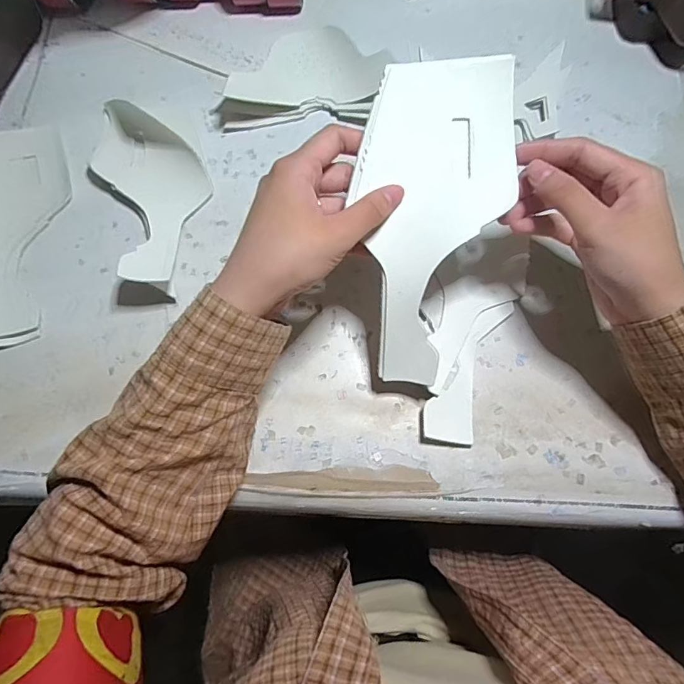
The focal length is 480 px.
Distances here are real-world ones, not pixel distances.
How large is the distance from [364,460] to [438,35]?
1.305 ft

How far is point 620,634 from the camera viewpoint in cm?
29.0

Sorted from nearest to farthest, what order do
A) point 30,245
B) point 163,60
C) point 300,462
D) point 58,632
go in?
point 58,632 → point 300,462 → point 30,245 → point 163,60

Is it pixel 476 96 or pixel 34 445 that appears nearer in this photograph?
pixel 476 96

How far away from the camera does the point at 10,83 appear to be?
446 mm

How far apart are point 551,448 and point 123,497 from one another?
277 mm

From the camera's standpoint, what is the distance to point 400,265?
29.6cm

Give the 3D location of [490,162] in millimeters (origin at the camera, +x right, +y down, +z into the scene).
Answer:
(89, -107, 285)

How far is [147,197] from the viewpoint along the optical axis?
1.288ft

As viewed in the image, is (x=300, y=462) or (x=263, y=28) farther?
(x=263, y=28)

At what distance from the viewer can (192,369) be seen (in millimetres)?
251

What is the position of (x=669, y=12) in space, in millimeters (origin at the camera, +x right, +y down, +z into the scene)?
(282, -284, 413)

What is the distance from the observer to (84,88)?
1.449 ft

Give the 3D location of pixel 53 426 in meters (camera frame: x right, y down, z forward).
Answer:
(-0.209, 0.061, 0.344)

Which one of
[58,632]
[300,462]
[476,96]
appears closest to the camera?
[58,632]

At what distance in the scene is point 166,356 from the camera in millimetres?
253

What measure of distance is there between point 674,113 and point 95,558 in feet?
1.827

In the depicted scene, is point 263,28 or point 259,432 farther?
point 263,28

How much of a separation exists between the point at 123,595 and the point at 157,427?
101 mm

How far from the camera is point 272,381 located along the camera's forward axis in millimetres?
351

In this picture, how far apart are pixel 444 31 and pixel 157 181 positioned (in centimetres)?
30.4

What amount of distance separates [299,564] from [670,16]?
1.986ft

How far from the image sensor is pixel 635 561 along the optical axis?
52.9cm
